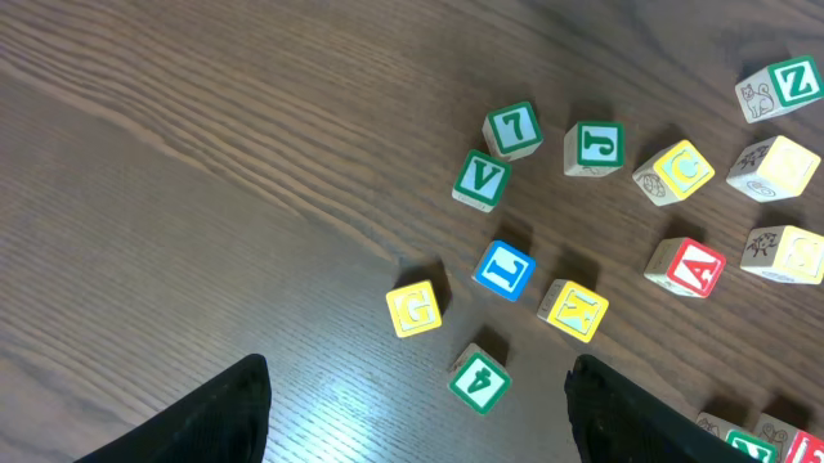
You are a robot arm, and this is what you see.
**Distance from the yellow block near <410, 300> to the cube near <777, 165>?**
Around 250 mm.

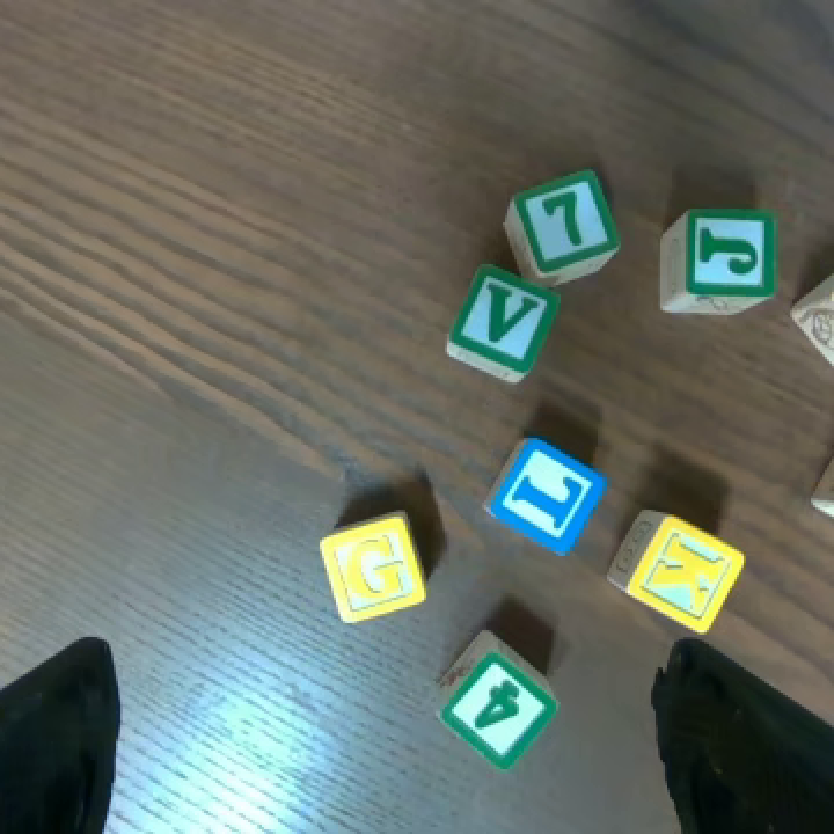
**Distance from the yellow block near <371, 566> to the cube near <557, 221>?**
Around 134 mm.

